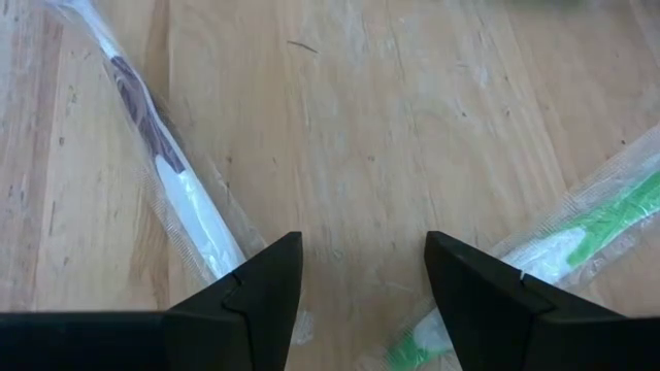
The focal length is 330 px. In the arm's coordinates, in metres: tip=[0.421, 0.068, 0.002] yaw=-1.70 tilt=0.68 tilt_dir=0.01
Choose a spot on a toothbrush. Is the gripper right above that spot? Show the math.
Toothbrush: pixel (551, 256)
Going straight down, the gripper lands at: (363, 244)
Offset right in the image ≈ 0.060 m
Offset up in the image ≈ -0.004 m
Image right, in the arm's axes = (cos(yaw), sin(yaw)) = (cos(-1.70), sin(-1.70)) = (-0.129, -0.992)
Image up, in the arm's axes = (-sin(yaw), cos(yaw)) = (0.992, -0.129)
Move = offset right × image right + offset up × image up = 0.060 × (-0.129, -0.992) + (-0.004) × (0.992, -0.129) = (-0.012, -0.059) m
Goal = tip + move = (0.421, 0.068) + (-0.012, -0.059) = (0.409, 0.009) m
Distance to move = √((-0.012)² + (-0.059)²) = 0.060 m
Lined up (within 0.02 m)? 0.060 ≥ 0.02, so no
